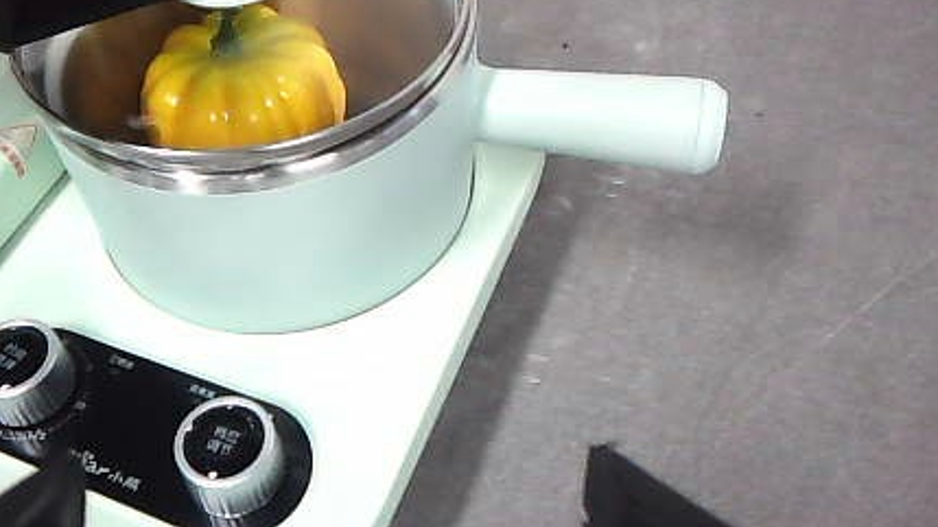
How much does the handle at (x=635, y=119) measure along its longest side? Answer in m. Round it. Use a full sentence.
Along its longest axis, the handle at (x=635, y=119) measures 0.08 meters.
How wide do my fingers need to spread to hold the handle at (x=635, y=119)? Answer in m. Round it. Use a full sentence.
The estimated width of the handle at (x=635, y=119) is 0.03 meters.
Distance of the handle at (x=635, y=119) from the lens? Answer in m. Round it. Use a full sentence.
Looking through the camera, the handle at (x=635, y=119) is about 0.32 meters away.
